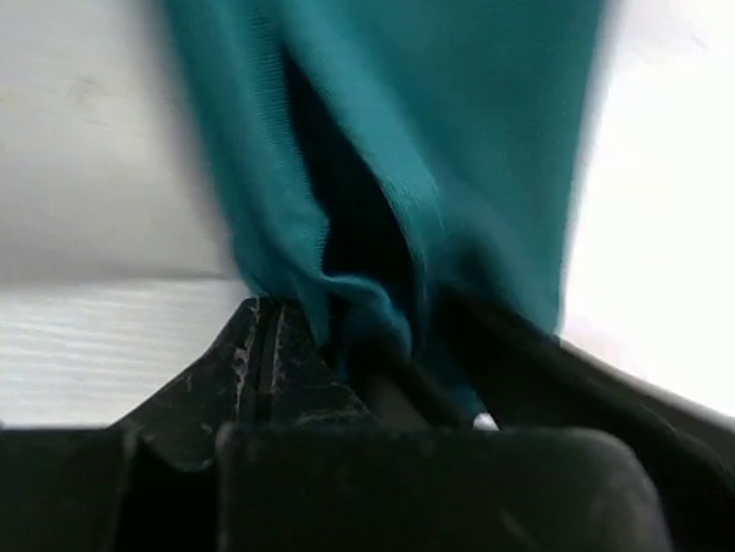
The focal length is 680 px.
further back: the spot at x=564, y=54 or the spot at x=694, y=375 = spot at x=694, y=375
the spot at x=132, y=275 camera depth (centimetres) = 14.5
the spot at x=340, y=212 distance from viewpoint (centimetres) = 14.0
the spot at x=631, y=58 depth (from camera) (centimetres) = 15.8
